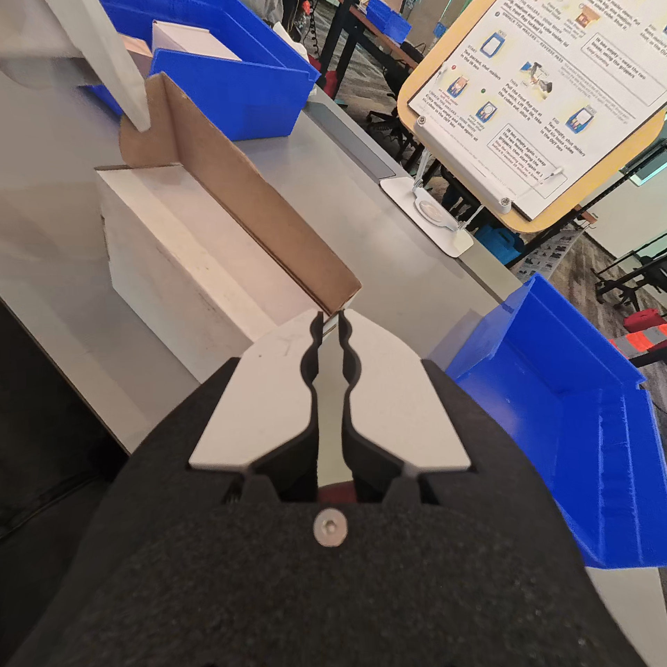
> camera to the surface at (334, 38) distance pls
around 976 millimeters
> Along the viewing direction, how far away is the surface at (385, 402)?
around 79 millimeters
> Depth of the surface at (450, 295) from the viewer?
around 480 millimeters
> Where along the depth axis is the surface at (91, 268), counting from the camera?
around 230 millimeters
